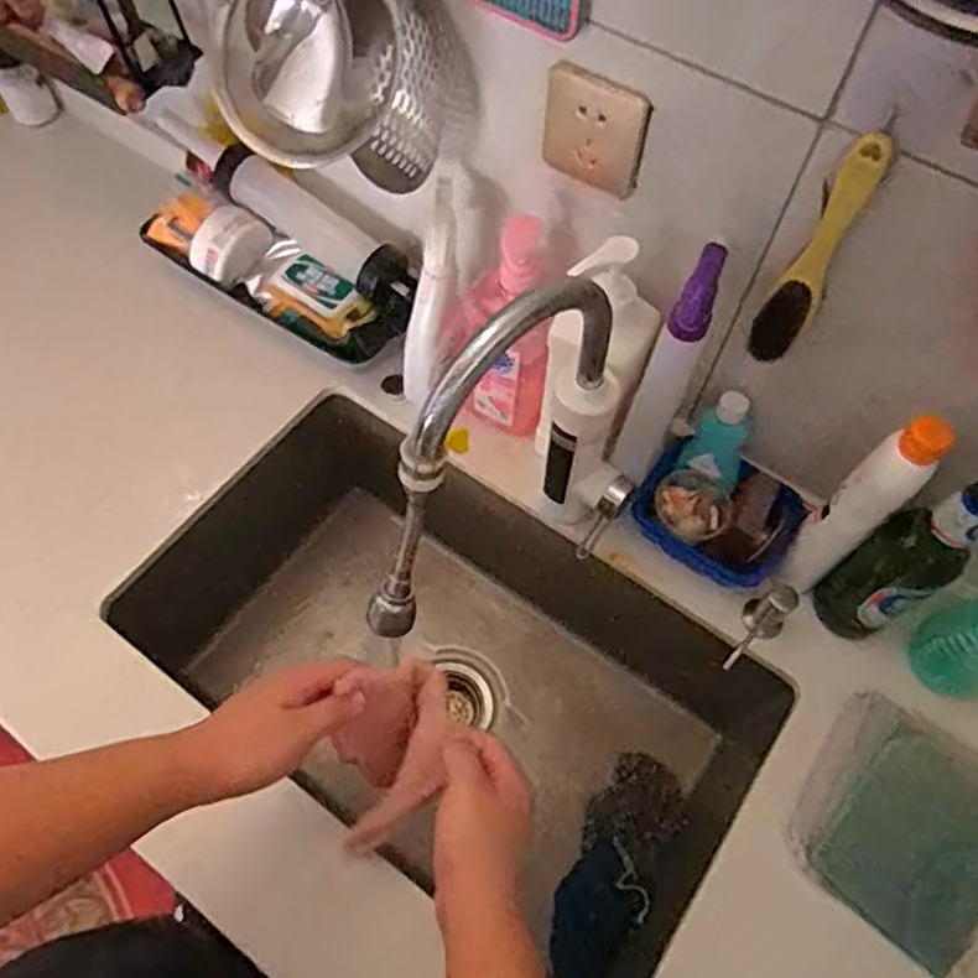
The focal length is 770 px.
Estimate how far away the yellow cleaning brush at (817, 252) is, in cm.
54.7
